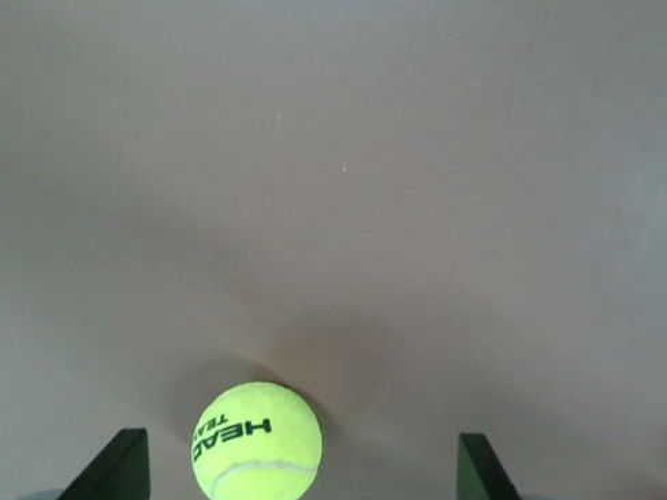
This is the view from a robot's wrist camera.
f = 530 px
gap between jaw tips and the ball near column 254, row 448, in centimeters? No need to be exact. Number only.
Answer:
9
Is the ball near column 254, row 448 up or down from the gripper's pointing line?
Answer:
down
